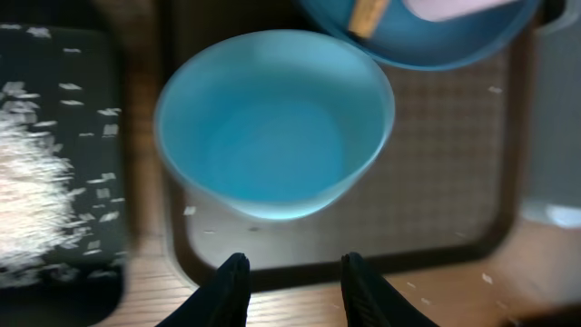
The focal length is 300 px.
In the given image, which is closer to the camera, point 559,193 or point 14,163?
point 14,163

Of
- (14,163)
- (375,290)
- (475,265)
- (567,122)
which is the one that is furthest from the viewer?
(475,265)

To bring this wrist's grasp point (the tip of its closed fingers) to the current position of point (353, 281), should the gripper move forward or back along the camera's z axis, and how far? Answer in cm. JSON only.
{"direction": "back", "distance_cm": 2.0}

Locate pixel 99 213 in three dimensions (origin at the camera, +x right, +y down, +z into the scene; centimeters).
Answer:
(-13.1, 3.3, 19.8)

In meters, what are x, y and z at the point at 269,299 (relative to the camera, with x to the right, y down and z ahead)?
(-0.019, 0.108, 0.235)

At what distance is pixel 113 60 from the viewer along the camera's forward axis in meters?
0.19

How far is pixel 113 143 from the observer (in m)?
0.20

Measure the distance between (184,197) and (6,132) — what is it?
0.11m

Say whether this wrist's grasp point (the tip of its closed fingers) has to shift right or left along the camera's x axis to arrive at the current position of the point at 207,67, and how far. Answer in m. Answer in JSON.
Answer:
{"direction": "left", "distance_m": 0.048}

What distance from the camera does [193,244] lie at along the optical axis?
0.21 metres

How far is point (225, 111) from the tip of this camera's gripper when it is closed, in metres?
0.12

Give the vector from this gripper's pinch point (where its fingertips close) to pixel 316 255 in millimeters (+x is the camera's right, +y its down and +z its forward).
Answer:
(20, 40, 143)

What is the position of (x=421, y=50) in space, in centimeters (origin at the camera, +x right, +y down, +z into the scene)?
(9.4, -8.2, 21.3)

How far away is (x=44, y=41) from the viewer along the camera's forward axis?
0.588ft

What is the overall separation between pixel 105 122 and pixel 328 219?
6.81 inches

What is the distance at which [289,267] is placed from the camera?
233 mm

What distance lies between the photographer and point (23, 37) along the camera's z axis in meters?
0.18

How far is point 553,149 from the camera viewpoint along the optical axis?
0.24m

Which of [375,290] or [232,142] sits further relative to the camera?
[232,142]

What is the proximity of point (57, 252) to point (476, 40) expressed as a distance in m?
0.32

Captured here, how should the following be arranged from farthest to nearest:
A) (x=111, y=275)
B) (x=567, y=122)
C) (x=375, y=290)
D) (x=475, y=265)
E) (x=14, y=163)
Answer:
1. (x=475, y=265)
2. (x=567, y=122)
3. (x=111, y=275)
4. (x=14, y=163)
5. (x=375, y=290)

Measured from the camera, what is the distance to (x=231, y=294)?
74mm

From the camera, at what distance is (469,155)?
0.26 meters

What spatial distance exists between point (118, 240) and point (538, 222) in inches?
14.79

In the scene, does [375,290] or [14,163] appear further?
[14,163]

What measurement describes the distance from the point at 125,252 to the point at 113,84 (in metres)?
0.11

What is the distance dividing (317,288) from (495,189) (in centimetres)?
18.6
